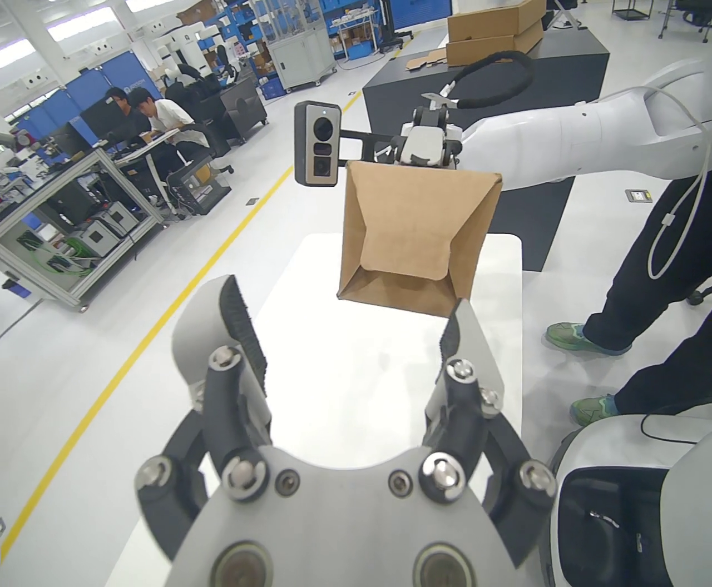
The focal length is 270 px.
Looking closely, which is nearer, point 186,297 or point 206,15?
point 186,297

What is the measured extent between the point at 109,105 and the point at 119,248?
1.265 m

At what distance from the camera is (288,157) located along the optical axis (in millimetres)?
3126

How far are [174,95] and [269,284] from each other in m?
3.117

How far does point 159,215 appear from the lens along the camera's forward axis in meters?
2.779

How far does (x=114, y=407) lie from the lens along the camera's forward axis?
59.13 inches

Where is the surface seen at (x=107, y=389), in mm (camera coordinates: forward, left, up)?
(1608, 1533, -589)

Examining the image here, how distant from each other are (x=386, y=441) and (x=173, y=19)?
8.098 meters

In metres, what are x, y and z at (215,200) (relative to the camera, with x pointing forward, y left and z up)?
(2.832, 1.423, 1.041)

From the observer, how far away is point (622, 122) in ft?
0.863

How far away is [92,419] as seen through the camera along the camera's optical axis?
58.77 inches

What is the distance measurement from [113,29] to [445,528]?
7765mm

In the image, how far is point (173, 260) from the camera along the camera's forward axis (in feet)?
7.738

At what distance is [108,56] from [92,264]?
4.489 metres

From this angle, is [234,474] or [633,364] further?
[633,364]

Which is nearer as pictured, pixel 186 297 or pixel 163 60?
pixel 186 297

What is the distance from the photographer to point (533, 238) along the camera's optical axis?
1.172m

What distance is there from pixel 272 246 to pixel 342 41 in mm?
5695

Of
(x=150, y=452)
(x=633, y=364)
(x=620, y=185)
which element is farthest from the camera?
(x=620, y=185)

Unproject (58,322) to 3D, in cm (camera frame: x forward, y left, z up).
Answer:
(231.9, 272.3, -24.1)

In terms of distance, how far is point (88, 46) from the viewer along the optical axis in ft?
12.610

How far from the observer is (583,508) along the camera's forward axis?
1.949 ft

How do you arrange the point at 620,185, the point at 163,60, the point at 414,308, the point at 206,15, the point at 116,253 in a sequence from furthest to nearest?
the point at 206,15 → the point at 163,60 → the point at 116,253 → the point at 620,185 → the point at 414,308
